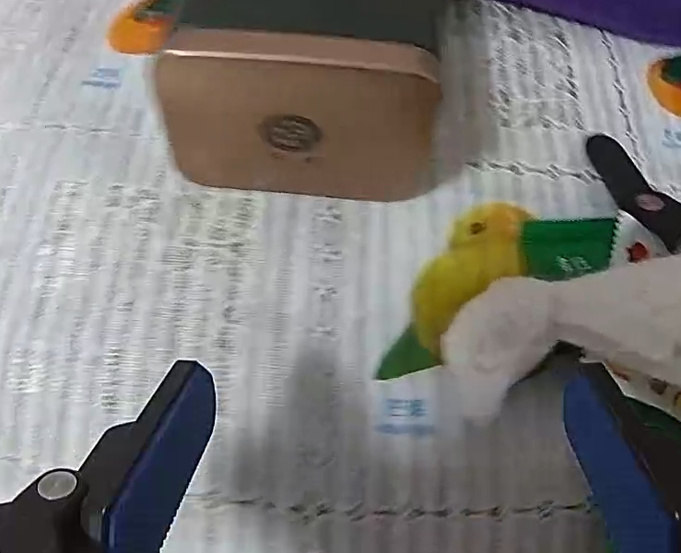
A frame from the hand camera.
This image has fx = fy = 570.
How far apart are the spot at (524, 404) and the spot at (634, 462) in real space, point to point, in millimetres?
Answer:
Looks like 84 mm.
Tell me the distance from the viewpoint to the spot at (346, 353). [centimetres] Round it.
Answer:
Looks like 17 cm.
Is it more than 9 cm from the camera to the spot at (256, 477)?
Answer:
yes
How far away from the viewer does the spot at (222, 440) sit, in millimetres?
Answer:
153 mm.
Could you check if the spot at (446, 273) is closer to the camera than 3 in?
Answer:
no
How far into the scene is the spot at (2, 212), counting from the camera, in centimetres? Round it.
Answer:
Approximately 18 cm.
